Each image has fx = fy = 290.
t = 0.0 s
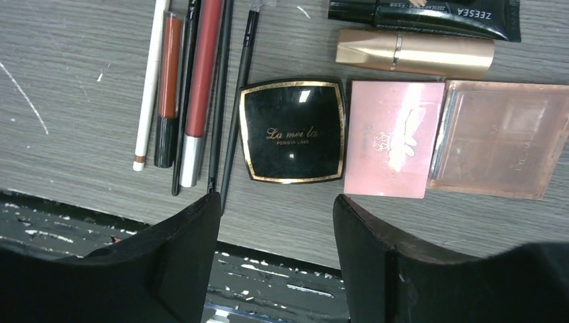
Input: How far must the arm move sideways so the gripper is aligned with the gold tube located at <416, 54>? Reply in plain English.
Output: Probably 0.074m to the right.
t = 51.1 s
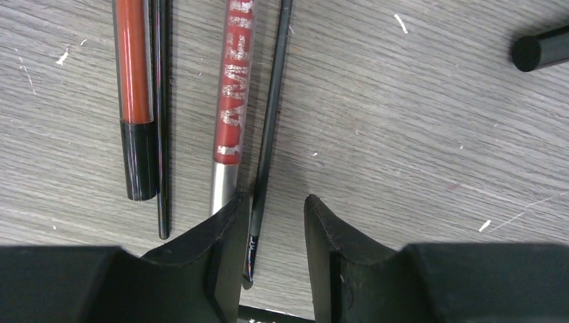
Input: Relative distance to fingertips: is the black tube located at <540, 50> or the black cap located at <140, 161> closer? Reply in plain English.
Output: The black cap, it's closer.
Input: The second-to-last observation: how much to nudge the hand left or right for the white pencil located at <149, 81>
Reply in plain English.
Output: Probably 0.086m to the left.
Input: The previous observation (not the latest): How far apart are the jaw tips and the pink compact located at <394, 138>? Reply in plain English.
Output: Around 0.084m, I'd say.
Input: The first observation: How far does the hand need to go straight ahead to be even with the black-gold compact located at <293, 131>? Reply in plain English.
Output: Around 0.047m to go.
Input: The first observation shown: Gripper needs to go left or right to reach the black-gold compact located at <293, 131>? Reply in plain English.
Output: Confirmed: right.
